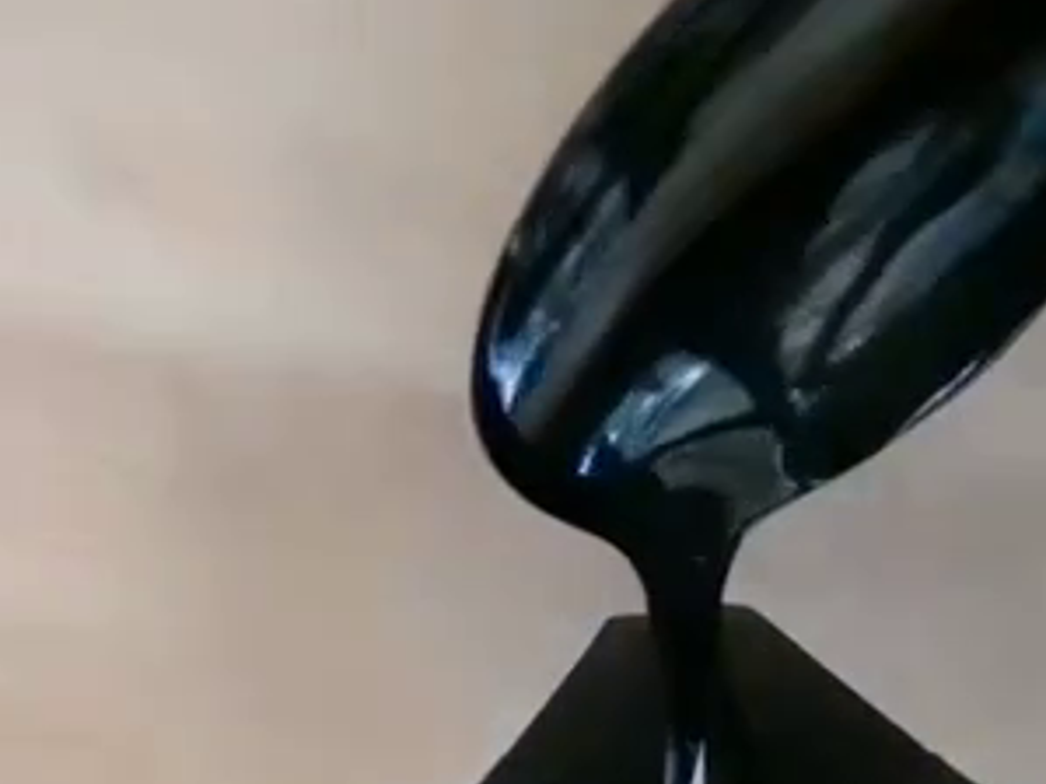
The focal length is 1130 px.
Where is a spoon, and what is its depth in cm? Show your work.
Location: (844, 166)
Endpoints: (595, 99), (982, 369)
Apparent size = √((982 − 595)² + (369 − 99)²) = 472 px
True size ≈ 4.0 cm
Depth = focal length × true size / apparent size = 1130 × 4.0 / 472 = 9.6 cm
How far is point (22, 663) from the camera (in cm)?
18.2
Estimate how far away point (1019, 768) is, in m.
0.160
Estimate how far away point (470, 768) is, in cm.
18.0
